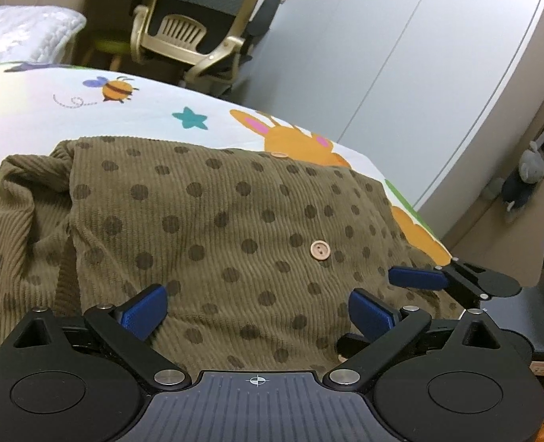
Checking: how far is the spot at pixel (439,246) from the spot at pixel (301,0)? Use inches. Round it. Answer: 51 inches.
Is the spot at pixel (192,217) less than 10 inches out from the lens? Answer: Yes.
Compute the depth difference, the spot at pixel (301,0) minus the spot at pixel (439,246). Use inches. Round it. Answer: 29 inches.
